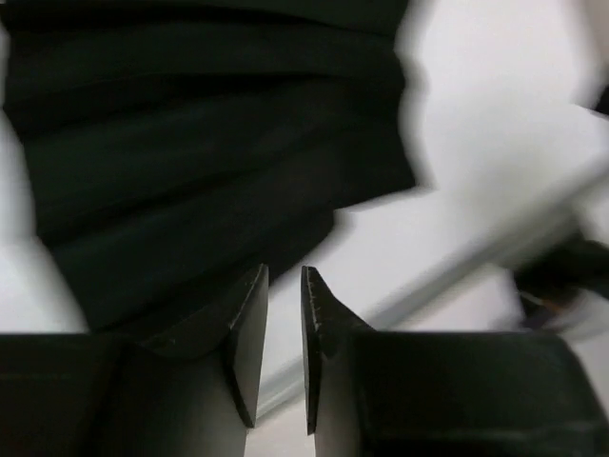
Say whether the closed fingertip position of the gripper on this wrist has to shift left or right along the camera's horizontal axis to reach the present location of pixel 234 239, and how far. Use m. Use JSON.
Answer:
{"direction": "left", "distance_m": 0.049}

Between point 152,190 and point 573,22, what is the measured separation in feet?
2.294

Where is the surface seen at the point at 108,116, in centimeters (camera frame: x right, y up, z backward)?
(-14.6, 8.9, -28.7)

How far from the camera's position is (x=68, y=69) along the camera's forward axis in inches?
10.48

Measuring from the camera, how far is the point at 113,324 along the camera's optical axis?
28.4 cm

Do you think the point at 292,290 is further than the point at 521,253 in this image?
No

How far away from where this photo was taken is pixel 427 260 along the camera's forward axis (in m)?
0.432

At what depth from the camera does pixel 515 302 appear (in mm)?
497

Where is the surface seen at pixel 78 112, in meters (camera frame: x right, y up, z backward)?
(-0.163, 0.089, -0.276)

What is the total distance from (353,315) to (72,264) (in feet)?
0.838

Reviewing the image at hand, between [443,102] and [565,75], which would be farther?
[565,75]

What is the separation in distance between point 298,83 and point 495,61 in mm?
320

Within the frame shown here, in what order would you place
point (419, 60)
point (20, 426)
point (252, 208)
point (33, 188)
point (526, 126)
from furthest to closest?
1. point (526, 126)
2. point (419, 60)
3. point (252, 208)
4. point (33, 188)
5. point (20, 426)

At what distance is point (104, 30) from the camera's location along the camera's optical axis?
27.6 cm

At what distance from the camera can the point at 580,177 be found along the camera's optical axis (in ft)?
1.912

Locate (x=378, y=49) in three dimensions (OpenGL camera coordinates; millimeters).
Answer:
(87, 196, -399)

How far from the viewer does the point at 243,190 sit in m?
0.333

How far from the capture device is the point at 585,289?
0.446 metres

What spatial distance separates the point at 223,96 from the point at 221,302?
26.5 centimetres

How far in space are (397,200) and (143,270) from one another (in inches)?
10.67

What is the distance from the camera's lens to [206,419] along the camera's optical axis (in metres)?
0.061

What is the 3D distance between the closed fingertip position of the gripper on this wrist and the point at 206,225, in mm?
184

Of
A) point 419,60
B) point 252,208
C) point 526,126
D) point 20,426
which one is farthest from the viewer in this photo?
point 526,126

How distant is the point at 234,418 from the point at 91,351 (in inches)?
1.87

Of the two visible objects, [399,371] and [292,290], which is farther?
[292,290]

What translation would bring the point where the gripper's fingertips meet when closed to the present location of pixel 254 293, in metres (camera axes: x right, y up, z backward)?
(-0.007, -0.001, 0.039)

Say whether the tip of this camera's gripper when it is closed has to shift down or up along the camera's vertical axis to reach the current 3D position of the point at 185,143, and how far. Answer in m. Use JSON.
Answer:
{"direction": "up", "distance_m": 0.091}
